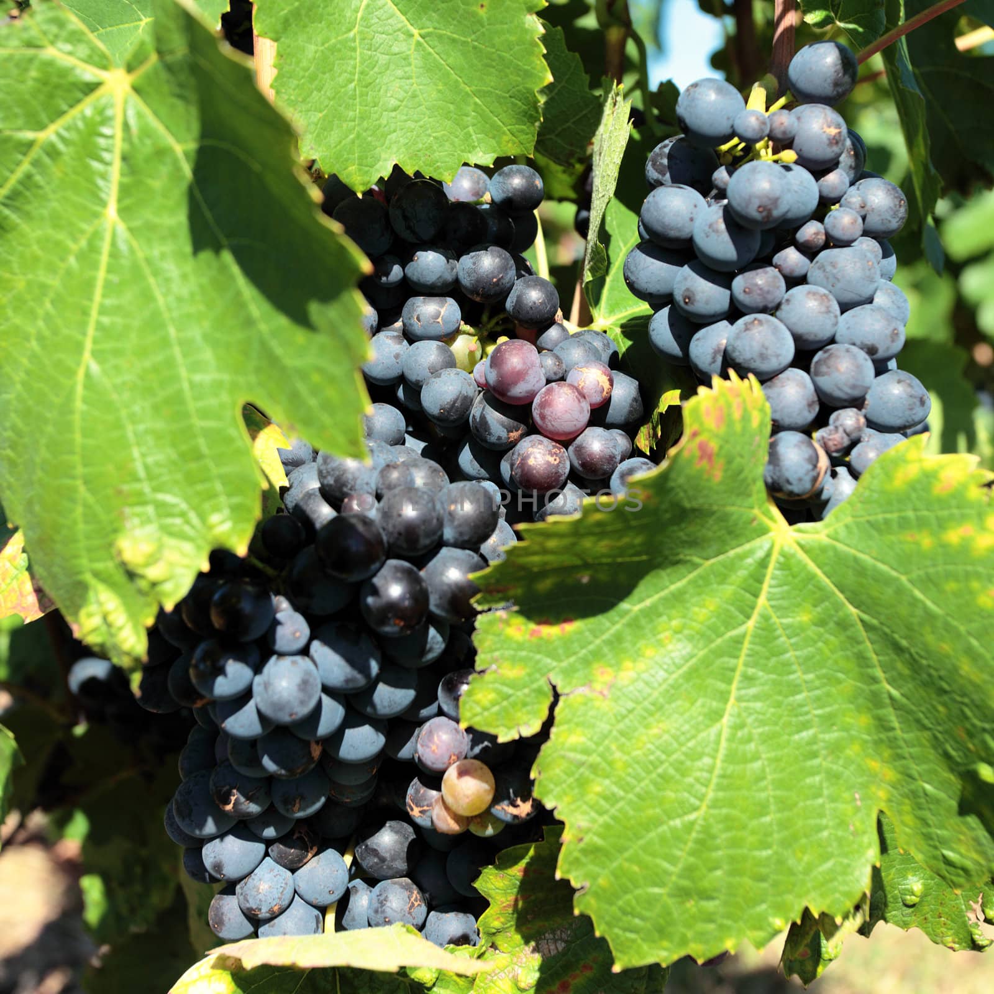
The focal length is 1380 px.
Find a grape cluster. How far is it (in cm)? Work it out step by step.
Position in the image: (783, 276)
Opposite edges: (728, 84), (843, 498)
Apparent span = sqrt((843 - 728)^2 + (498 - 84)^2) = 430 px
Real span: about 9.6 cm
Distance = focal length * real span / apparent span = 1380 * 9.6 / 430 = 30.8 cm
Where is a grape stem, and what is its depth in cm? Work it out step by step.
Position in the image: (541, 248)
Opposite edges: (537, 211), (544, 278)
Apparent span = sqrt((544 - 537)^2 + (278 - 211)^2) = 67 px
Real span: about 1.9 cm
Distance = focal length * real span / apparent span = 1380 * 1.9 / 67 = 39.1 cm
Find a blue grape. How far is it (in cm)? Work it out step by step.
Position in the image: (452, 583)
Opposite edges: (448, 620), (455, 549)
Apparent span = sqrt((455 - 448)^2 + (620 - 549)^2) = 71 px
Real span: about 1.6 cm
Distance = focal length * real span / apparent span = 1380 * 1.6 / 71 = 31.1 cm
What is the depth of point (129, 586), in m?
0.279
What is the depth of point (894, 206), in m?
0.316
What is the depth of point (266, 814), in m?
0.325
